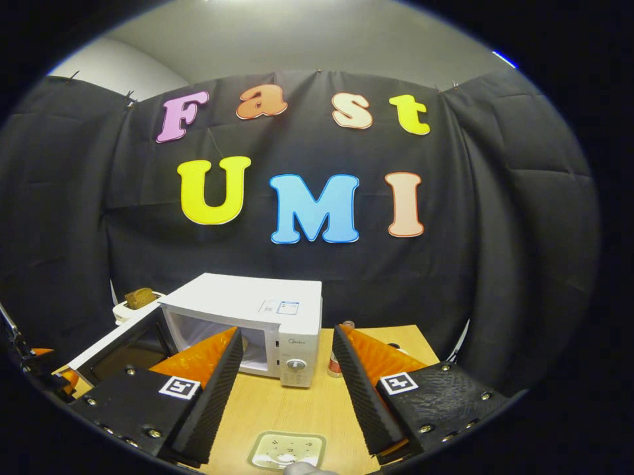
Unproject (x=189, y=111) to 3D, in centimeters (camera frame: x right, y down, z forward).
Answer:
(-57.8, -71.3, 71.4)

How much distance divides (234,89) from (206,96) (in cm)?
14.5

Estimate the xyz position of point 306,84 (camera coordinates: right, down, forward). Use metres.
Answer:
(-0.008, -0.835, 0.764)

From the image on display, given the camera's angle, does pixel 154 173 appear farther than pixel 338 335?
Yes

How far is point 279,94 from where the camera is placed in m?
0.76

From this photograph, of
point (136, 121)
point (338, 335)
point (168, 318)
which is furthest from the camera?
point (136, 121)

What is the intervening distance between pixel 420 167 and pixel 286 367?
0.94 metres

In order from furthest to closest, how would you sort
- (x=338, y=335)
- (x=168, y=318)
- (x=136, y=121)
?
(x=136, y=121) > (x=168, y=318) > (x=338, y=335)

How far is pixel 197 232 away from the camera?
79.0 centimetres

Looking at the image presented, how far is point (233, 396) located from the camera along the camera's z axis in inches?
13.51

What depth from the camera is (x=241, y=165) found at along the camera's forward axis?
780mm

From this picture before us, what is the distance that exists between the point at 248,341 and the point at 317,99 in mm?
1072

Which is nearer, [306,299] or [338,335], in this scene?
[338,335]

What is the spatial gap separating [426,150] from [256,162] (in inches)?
29.60

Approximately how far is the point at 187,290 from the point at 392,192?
2.712ft

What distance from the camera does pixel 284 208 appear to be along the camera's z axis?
805 mm

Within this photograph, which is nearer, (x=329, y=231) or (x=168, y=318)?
(x=168, y=318)

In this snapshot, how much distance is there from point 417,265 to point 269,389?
2.454 ft

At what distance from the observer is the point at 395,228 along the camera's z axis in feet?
2.69

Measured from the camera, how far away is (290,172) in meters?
0.80

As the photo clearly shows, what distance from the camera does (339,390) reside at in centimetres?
41.0

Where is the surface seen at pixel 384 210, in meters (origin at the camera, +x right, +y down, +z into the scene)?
(0.274, -0.123, 0.814)

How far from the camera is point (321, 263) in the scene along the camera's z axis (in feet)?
2.71
